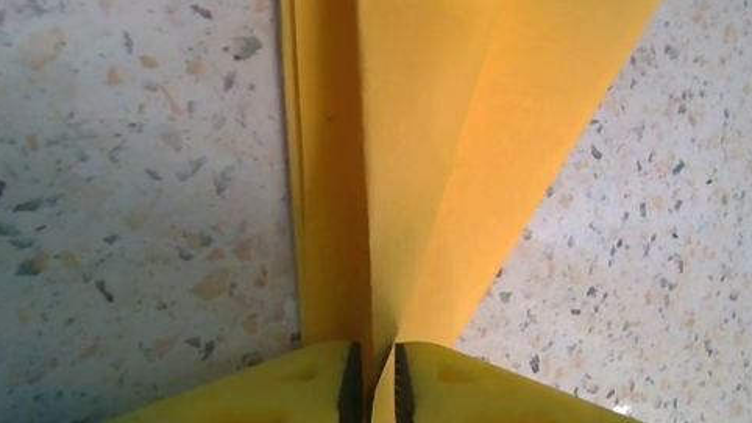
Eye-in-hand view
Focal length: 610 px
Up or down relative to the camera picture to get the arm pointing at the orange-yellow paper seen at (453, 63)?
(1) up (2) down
1
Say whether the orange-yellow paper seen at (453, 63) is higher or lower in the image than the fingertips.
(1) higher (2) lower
1
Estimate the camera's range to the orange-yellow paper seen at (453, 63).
4 inches.
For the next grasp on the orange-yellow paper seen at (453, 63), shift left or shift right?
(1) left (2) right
2
